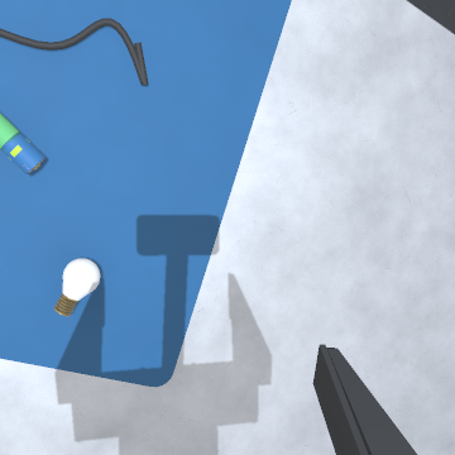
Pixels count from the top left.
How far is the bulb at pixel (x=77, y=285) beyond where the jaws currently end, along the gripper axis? 18.9 cm.
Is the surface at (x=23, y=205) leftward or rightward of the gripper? Left.
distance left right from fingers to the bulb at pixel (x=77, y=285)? 6.6 cm left.
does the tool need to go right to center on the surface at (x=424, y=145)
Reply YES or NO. YES.
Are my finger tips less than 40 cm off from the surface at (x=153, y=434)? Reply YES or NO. YES.
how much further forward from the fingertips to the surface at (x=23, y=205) 22.7 cm.
